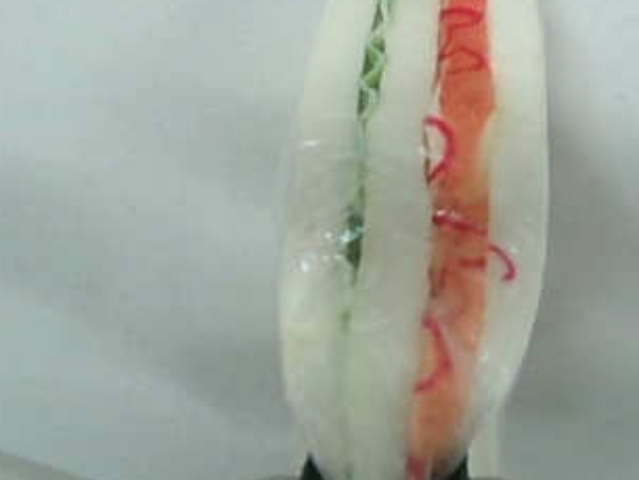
- Tell me the distance between the camera and point (384, 200). Answer in m.
- 0.128 metres
- Say which is nearer to the lens: point (449, 453) or point (239, 210).
- point (449, 453)
- How far are point (239, 210) and point (116, 267) from each other (m)?
- 0.044 metres
- How far into the scene is point (602, 80), counting from the camera (m)?
- 0.219 metres
- Which is closest to the camera between point (116, 267) and point (453, 135)?
- point (453, 135)
